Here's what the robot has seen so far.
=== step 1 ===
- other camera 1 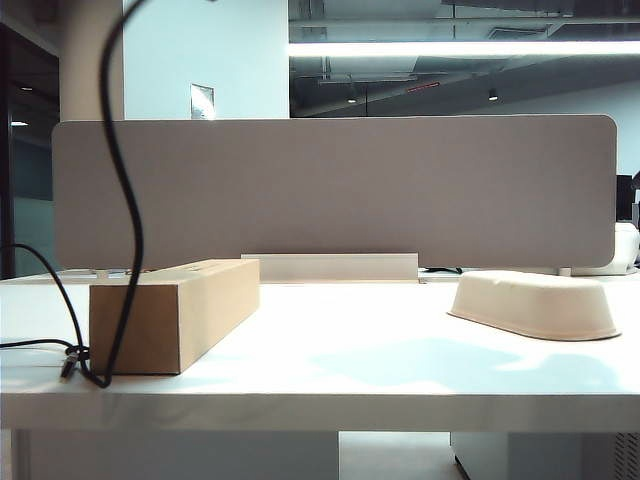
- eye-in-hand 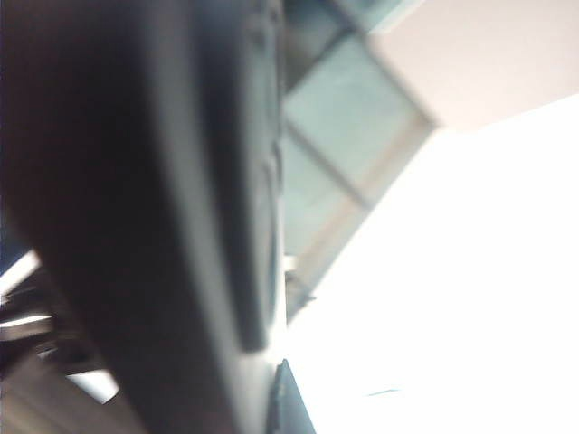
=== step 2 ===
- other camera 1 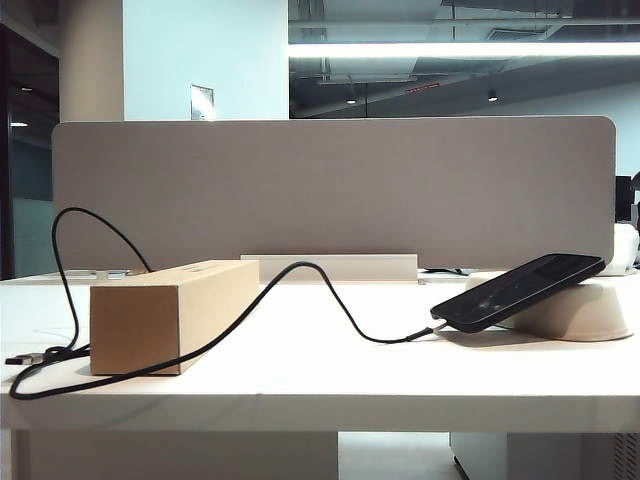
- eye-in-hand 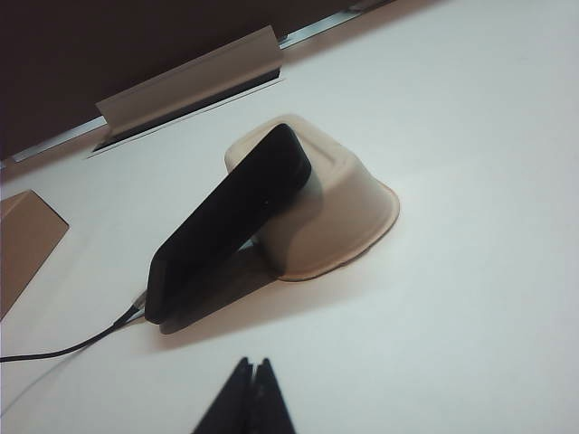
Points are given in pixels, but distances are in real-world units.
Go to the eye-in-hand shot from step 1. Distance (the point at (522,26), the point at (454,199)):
33 centimetres.
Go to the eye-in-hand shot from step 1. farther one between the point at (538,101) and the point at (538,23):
The point at (538,101).
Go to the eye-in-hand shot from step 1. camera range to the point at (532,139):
78 centimetres.
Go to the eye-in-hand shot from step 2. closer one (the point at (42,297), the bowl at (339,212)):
The bowl at (339,212).
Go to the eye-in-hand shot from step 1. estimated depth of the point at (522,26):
70 centimetres.
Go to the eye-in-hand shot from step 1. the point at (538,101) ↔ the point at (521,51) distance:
11 centimetres.
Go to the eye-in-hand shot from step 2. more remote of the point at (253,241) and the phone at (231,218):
The point at (253,241).
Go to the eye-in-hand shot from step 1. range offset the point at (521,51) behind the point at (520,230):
11 centimetres.
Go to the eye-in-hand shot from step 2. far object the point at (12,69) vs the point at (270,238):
The point at (12,69).
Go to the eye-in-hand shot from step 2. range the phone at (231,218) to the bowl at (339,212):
7 centimetres.
